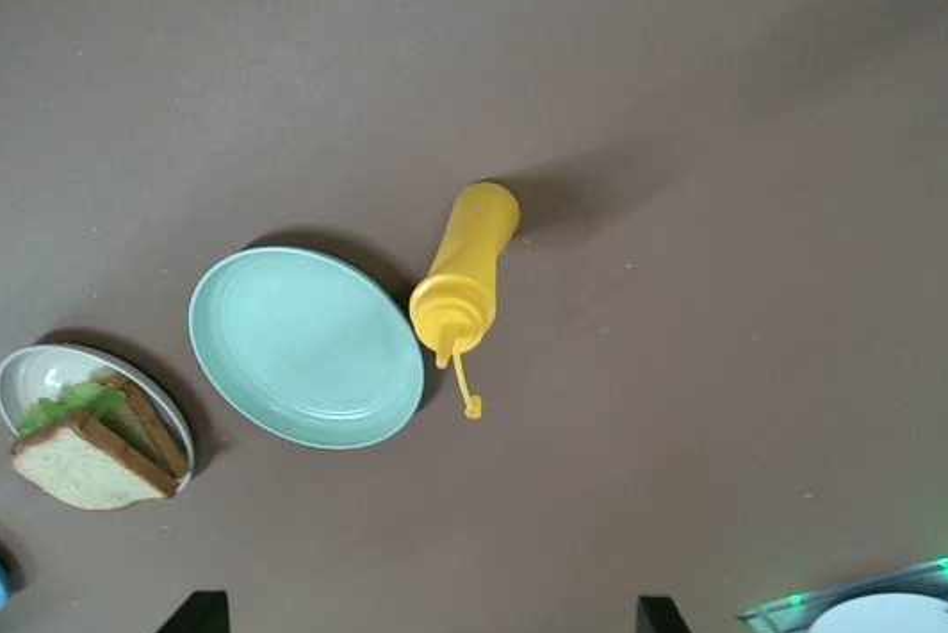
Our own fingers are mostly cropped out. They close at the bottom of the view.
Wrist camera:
Query: Distance from the jaw tips to the mint-green plate at x=300, y=341 along the approach axis?
1) 53.7 inches
2) 16.7 inches
3) 24.6 inches
4) 36.4 inches
Result: 2
Query: Shift the hand to face the mint-green plate at x=300, y=341: how much over and up or down?
1) right: 5.6 inches; up: 1.0 inches
2) right: 5.6 inches; down: 1.0 inches
3) left: 5.6 inches; down: 1.0 inches
4) left: 5.6 inches; up: 1.0 inches
Result: 4
Query: Ignoring left-right and up-down, how far ahead of the fingers along the gripper's pointing direction is the yellow squeeze bottle at x=455, y=300?
1) 81.6 inches
2) 37.5 inches
3) 17.2 inches
4) 7.9 inches
Result: 4
Query: For this frame, decide whether the end effector is aligned with the yellow squeeze bottle at x=455, y=300 to within 1 inch.
1) Yes
2) No
Result: 2
